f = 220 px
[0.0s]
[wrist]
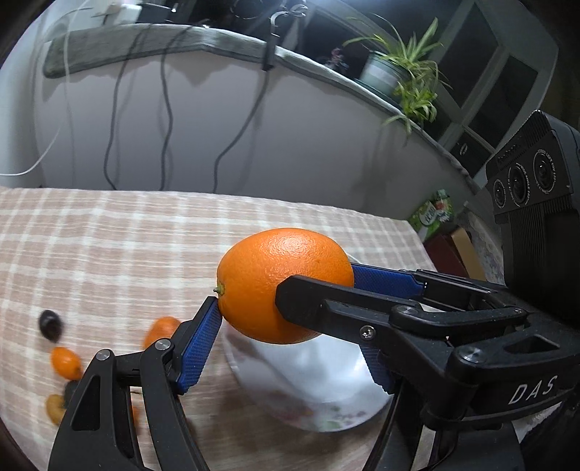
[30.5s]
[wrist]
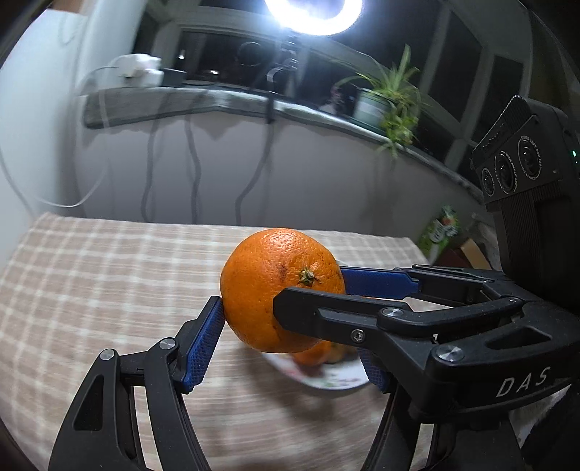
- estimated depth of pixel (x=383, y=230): 73.0 cm
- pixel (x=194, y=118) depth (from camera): 36.8 cm
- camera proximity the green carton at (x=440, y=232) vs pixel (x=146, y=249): pixel (x=146, y=249)
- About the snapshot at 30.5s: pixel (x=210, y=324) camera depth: 9.0 cm
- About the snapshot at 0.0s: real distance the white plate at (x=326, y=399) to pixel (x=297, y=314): 11.8 cm
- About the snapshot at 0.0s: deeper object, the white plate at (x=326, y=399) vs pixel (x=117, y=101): pixel (x=117, y=101)
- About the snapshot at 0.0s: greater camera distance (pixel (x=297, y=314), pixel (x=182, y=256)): pixel (x=182, y=256)
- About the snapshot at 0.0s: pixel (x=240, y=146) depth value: 40.3 cm
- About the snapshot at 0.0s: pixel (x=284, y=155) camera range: 44.8 cm
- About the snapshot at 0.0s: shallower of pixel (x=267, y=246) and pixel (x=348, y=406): pixel (x=267, y=246)
